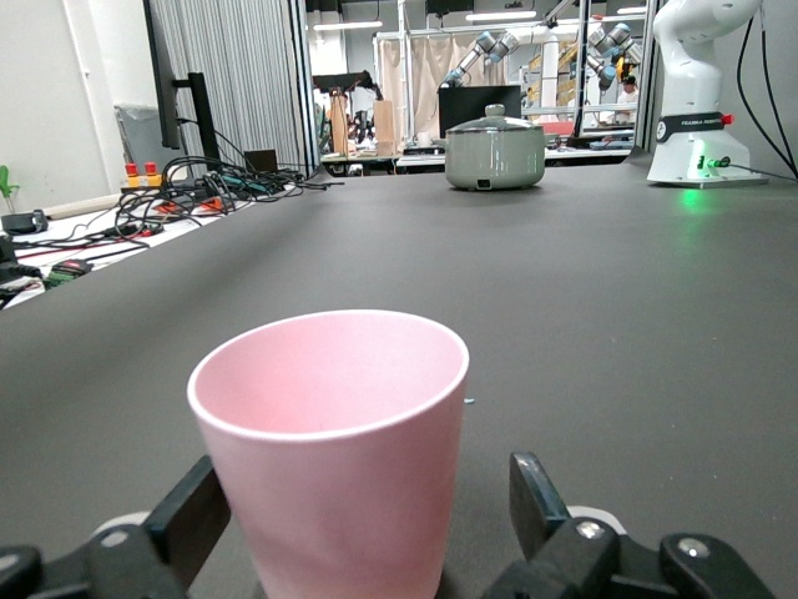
camera-to-cup seen at (331, 449) distance - 10 centimeters
the cup seen at (331, 449) in-plane end effector correction - 0 centimeters left, then 4 centimeters up
